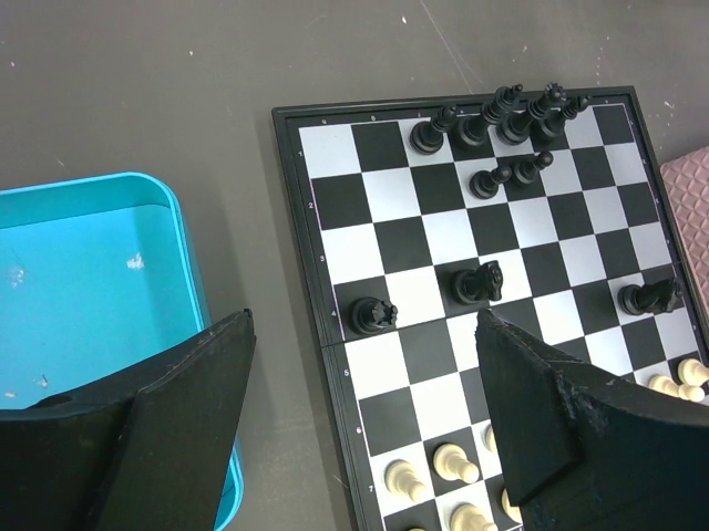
### Which side should I shove the teal tray at (96, 254) from, right or left, so it slides out of the frame across the more distant side edge?
Left

### Rotate the picture 90 degrees clockwise: which edge, top or bottom, is the teal tray at (96, 254) now closer to?
Top

